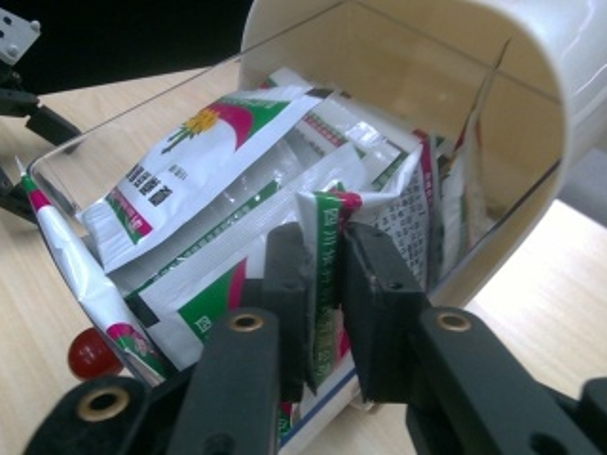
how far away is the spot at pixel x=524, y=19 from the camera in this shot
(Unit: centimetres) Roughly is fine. About 10 cm
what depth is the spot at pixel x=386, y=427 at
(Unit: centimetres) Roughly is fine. About 24 cm
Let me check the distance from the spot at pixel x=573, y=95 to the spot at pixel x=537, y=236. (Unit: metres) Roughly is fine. About 0.33 m
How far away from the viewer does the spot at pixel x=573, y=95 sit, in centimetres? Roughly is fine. About 11 cm
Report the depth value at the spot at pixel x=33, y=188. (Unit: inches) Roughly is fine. About 4 in
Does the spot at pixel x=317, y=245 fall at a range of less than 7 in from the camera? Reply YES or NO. YES
